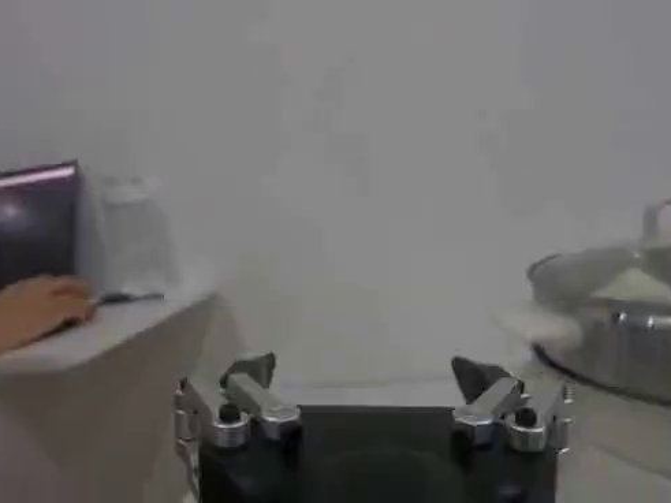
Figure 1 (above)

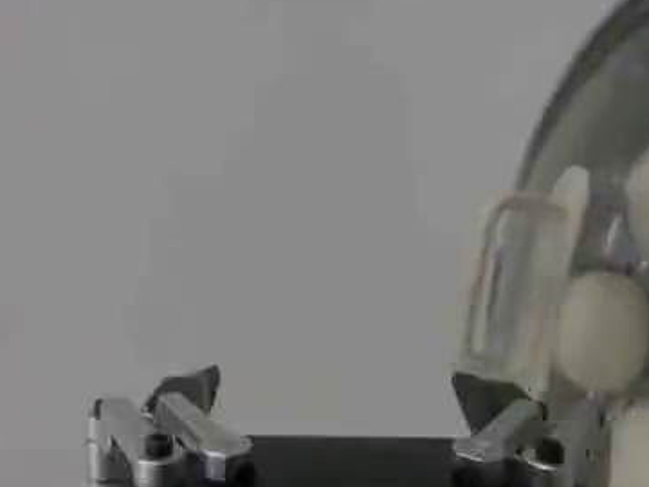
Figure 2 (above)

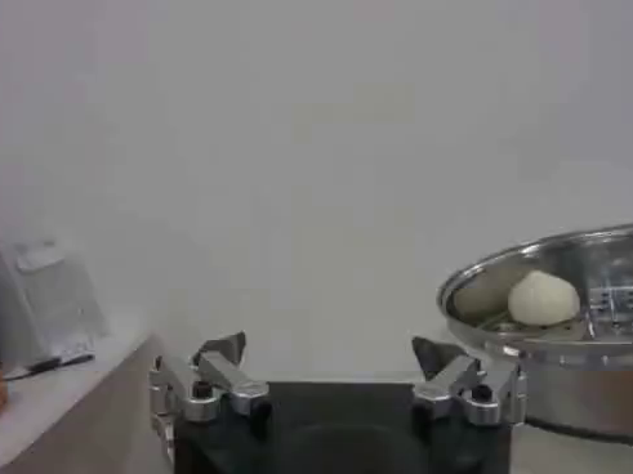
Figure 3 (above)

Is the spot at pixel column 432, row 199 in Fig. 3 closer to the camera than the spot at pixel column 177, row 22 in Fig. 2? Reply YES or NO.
NO
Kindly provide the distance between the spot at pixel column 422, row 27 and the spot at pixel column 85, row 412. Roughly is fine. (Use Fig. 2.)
about 50 cm
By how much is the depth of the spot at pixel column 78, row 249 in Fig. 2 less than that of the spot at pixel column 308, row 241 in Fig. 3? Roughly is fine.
15 cm
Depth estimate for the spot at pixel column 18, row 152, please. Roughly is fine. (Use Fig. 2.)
about 56 cm
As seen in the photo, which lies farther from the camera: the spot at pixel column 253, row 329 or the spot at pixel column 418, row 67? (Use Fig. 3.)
the spot at pixel column 253, row 329
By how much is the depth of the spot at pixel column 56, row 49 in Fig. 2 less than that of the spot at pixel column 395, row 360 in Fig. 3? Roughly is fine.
19 cm
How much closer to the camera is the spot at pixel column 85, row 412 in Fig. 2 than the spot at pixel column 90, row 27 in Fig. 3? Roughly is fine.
11 cm
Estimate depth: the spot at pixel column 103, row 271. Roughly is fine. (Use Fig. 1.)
about 87 cm
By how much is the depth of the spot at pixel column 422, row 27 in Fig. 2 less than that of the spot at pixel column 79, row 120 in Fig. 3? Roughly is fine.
12 cm
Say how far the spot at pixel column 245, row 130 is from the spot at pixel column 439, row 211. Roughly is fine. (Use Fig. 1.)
about 35 cm
